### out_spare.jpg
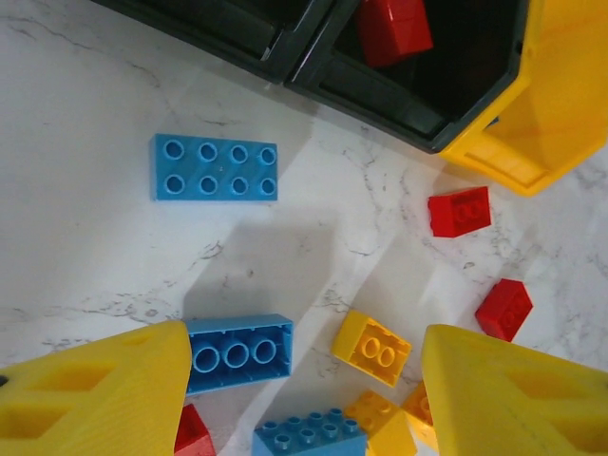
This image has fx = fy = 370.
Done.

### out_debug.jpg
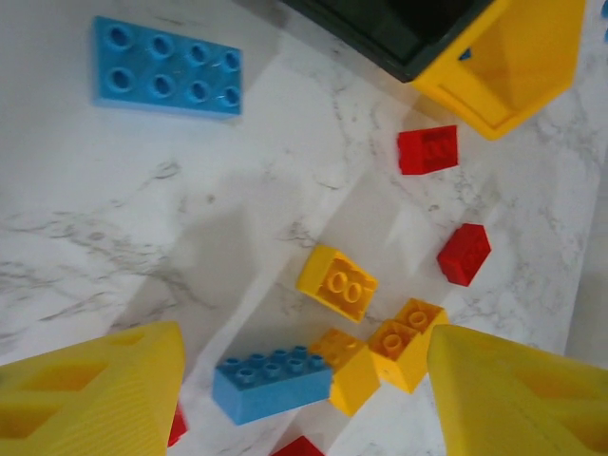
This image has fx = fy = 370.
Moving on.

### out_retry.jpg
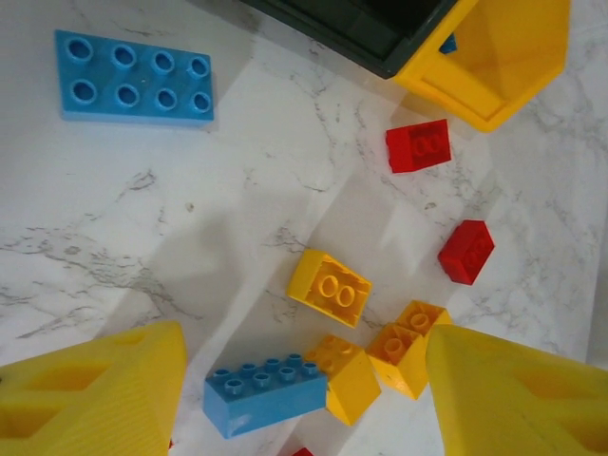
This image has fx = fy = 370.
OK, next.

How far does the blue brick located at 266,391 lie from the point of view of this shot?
It's about 7.6 inches away.
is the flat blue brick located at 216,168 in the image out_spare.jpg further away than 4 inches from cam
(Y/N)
Y
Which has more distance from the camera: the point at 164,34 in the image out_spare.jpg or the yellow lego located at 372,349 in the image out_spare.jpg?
The more distant is the yellow lego located at 372,349 in the image out_spare.jpg.
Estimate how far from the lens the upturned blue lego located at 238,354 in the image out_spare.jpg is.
About 7.8 inches.
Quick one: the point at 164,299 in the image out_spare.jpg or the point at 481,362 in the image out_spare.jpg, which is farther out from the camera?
the point at 164,299 in the image out_spare.jpg
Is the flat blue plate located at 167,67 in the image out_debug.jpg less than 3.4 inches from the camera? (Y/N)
N
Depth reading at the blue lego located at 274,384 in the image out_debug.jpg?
I'd say 7.8 inches.
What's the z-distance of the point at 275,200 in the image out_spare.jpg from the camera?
About 8.1 inches from the camera.
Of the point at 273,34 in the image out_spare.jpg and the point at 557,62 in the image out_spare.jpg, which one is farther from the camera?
It's the point at 557,62 in the image out_spare.jpg.
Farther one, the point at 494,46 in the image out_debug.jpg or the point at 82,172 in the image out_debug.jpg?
The farther one is the point at 494,46 in the image out_debug.jpg.
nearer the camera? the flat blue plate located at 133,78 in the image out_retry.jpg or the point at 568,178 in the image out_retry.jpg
The flat blue plate located at 133,78 in the image out_retry.jpg, it seems.
